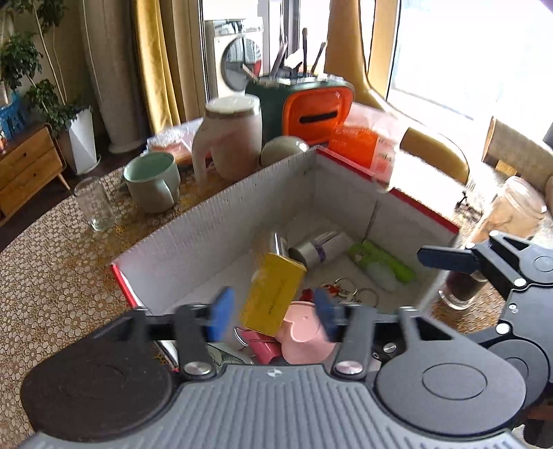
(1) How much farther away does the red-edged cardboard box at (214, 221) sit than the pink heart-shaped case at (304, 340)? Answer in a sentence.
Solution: Compared with the pink heart-shaped case at (304, 340), the red-edged cardboard box at (214, 221) is farther from the lens by 2.1 in.
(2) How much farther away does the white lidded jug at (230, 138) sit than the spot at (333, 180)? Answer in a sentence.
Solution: Compared with the spot at (333, 180), the white lidded jug at (230, 138) is farther from the lens by 1.9 in.
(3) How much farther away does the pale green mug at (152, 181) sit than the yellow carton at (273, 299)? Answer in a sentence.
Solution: Compared with the yellow carton at (273, 299), the pale green mug at (152, 181) is farther from the lens by 4.2 in.
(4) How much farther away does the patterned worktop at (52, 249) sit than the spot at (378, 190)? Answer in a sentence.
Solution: Compared with the spot at (378, 190), the patterned worktop at (52, 249) is farther from the lens by 2.2 in.
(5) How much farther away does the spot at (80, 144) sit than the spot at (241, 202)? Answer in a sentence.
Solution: Compared with the spot at (241, 202), the spot at (80, 144) is farther from the lens by 36.0 in.
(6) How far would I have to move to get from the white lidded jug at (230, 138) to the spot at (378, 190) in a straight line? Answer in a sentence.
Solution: The direct distance between the white lidded jug at (230, 138) and the spot at (378, 190) works out to 8.8 in.
